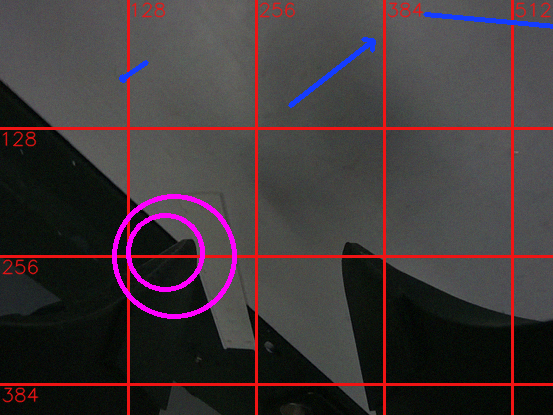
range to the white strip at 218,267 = 238 mm
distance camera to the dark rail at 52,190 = 225 mm
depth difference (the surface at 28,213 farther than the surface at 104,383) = 168 mm
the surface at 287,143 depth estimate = 181 mm
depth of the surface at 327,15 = 146 mm
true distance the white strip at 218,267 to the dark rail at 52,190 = 122 mm
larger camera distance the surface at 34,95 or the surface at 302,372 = the surface at 302,372
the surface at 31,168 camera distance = 217 mm
